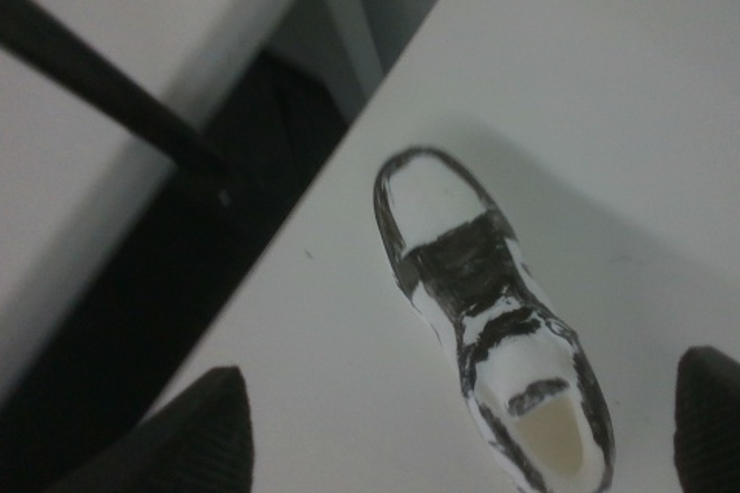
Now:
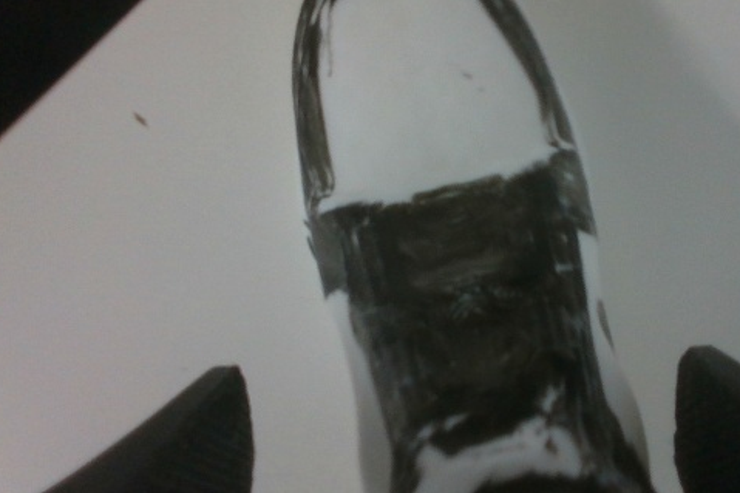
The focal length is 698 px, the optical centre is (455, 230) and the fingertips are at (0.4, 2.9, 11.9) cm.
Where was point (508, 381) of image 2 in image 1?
[489, 289]
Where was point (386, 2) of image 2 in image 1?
[409, 173]
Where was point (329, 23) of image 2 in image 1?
[389, 186]
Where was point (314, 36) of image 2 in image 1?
[384, 193]
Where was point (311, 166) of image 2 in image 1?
[393, 242]
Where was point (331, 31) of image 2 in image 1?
[390, 189]
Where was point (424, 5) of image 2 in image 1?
[424, 170]
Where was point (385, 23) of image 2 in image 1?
[411, 179]
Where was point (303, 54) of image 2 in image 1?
[380, 200]
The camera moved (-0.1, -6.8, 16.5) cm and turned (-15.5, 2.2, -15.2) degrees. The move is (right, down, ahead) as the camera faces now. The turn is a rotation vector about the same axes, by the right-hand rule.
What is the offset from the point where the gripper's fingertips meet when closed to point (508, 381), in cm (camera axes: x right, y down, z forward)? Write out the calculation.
In image 1: (489, 289)
Lens distortion: small
With the camera's turn undone = (489, 289) rotated by (15.5, -2.2, 15.2) degrees = (471, 104)
Shift in y = 104 - 381 = -277 px
Pixels from centre = 104 - 230 = -126 px
Depth = (focal length * move down - pixels from centre * move ahead) / shift = (698 * (-6.8) - (-126) * 16.5) / (-277) = (-4746.4 - (-2079)) / (-277) = -2667.4 / (-277) = 9.6 cm
Right of the camera = (x - centre x) * depth / focal length = (508 - 455) * 9.6 / 698 = 0.7 cm
Down from the camera = (y - centre y) * depth / focal length = (381 - 230) * 9.6 / 698 = 2.1 cm
From the fingertips = (right, down, depth) - fingertips = (0.7, 2.1, 9.6) - (0.4, 2.9, 11.9) = (0.3, -0.8, -2.3) cm
If I closed now, would that point be between the fingertips? maybe
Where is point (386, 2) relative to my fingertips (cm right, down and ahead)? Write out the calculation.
In image 1: (409, 173)
Lens distortion: too large to triangulate
Depth by eye: about 10.3 cm
Right of the camera = (x - centre x) * depth / focal length = (386 - 455) * 10.3 / 698 = -1.0 cm
Down from the camera = (y - centre y) * depth / focal length = (2 - 230) * 10.3 / 698 = -3.4 cm
From the fingertips = (right, down, depth) - fingertips = (-1.0, -3.4, 10.3) - (0.4, 2.9, 11.9) = (-1.4, -6.3, -1.6) cm
If I closed now, would that point be between the fingertips? no
